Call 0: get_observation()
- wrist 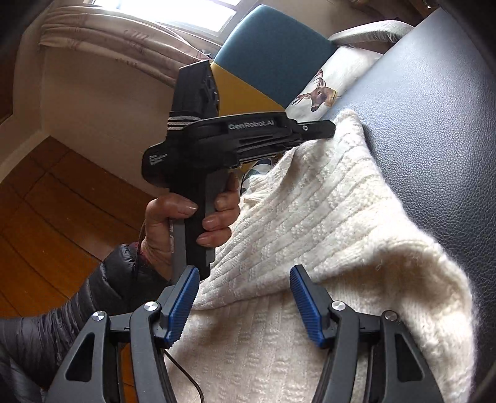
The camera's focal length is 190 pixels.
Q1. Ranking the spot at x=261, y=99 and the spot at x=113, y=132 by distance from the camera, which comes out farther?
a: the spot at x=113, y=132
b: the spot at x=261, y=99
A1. a

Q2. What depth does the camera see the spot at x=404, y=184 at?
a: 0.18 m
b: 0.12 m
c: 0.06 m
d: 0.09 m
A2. d

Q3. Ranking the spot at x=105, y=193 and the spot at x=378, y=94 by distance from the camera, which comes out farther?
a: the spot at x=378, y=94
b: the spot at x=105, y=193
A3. b

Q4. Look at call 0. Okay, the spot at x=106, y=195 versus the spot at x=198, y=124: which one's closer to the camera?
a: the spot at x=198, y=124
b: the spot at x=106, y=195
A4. a

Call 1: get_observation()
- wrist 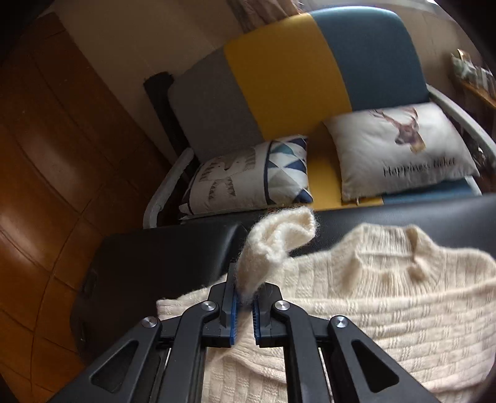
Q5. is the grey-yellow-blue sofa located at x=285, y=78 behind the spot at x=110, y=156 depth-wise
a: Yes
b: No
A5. b

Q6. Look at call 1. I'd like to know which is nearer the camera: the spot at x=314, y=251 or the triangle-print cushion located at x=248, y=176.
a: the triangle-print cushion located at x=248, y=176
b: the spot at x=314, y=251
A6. b

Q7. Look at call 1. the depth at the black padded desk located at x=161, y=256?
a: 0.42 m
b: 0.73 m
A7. a

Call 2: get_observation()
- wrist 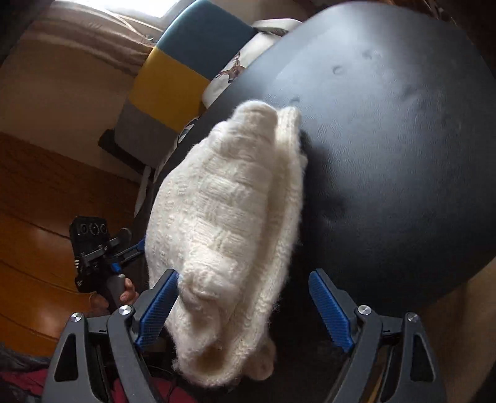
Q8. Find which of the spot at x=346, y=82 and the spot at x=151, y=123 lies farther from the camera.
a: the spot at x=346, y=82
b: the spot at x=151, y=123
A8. b

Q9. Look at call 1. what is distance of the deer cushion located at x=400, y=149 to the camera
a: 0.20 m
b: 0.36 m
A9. b

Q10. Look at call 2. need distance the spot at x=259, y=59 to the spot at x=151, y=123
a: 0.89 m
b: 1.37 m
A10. a

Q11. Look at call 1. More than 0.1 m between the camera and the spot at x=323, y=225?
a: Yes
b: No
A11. a

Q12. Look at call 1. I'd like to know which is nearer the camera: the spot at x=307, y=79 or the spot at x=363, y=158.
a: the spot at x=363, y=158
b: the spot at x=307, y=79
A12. a

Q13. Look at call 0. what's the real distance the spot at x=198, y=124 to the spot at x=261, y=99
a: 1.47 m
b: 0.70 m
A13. b

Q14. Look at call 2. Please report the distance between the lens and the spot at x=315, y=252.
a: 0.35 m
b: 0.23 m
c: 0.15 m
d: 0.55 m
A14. c

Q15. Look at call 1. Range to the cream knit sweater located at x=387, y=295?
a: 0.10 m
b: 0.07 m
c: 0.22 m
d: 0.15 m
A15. d

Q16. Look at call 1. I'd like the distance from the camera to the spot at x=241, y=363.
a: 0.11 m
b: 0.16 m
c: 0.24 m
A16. b

